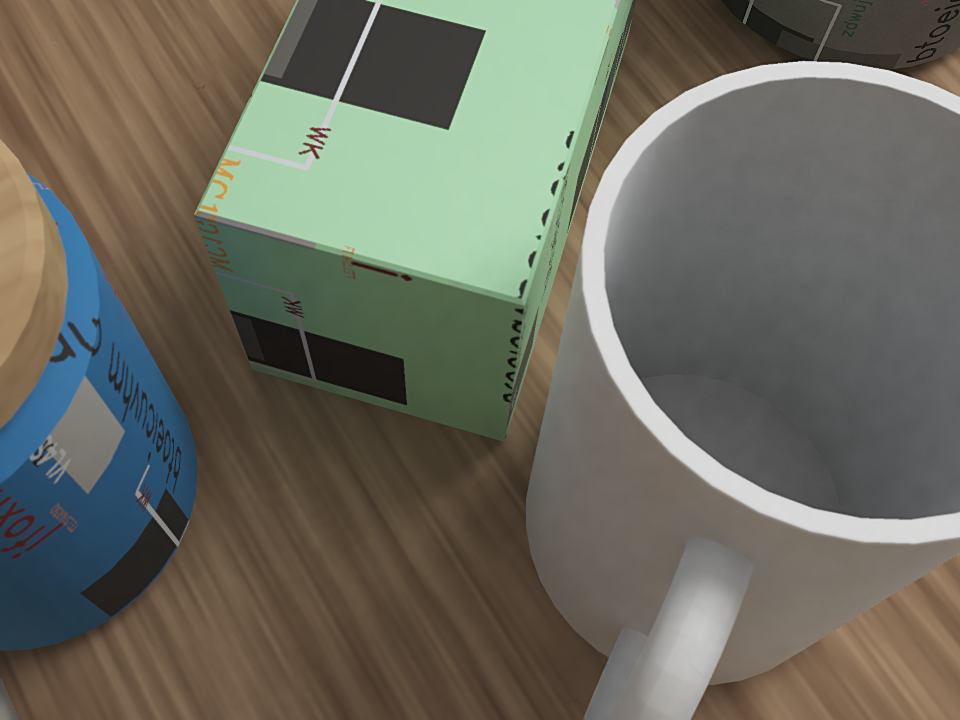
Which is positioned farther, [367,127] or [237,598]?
[237,598]

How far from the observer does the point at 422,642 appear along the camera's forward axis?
0.799 ft

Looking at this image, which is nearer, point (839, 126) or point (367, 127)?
point (839, 126)

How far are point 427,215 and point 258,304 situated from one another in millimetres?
48

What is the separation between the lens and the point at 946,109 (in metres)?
0.167

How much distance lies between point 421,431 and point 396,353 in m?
0.035

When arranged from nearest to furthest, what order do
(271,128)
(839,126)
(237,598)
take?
(839,126) < (271,128) < (237,598)

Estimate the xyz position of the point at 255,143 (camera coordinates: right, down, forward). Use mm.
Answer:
(-43, -41, 212)

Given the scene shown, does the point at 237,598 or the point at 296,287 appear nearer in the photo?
the point at 296,287

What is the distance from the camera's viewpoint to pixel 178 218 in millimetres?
287

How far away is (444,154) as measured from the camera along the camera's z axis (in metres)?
0.212

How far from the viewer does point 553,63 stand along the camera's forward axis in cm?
22.2

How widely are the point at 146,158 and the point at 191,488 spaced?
0.325 feet

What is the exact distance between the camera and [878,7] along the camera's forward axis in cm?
28.6

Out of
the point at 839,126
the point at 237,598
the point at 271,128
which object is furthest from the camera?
the point at 237,598

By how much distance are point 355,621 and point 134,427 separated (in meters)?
0.072

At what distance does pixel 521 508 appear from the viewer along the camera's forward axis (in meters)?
0.257

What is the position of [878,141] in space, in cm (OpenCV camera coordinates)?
(6.4, -3.5, 17.9)

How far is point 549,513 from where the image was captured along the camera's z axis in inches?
8.51

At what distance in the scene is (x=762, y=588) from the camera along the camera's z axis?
0.539 ft

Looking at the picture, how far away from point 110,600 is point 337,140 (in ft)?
0.348

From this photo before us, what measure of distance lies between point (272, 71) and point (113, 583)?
108mm

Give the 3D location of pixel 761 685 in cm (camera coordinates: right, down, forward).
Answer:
(6.2, 7.1, 24.2)
